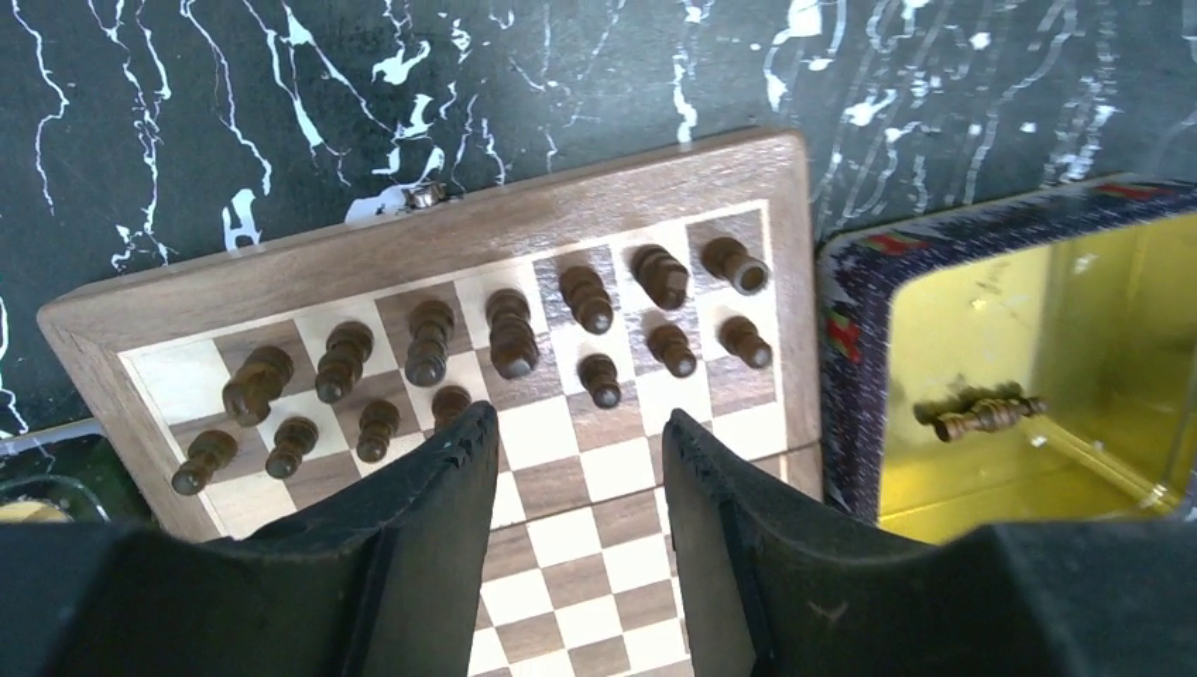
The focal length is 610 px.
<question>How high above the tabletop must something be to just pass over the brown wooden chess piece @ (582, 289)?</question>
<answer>Approx. 7 centimetres</answer>
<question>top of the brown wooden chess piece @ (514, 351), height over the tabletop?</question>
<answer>Approx. 8 centimetres</answer>
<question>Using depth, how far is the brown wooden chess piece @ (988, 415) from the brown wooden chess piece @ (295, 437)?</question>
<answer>Approx. 33 centimetres</answer>
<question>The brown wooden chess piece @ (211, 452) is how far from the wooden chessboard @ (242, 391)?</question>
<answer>Approx. 5 centimetres</answer>
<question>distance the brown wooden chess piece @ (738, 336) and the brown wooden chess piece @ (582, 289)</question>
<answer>Approx. 7 centimetres</answer>
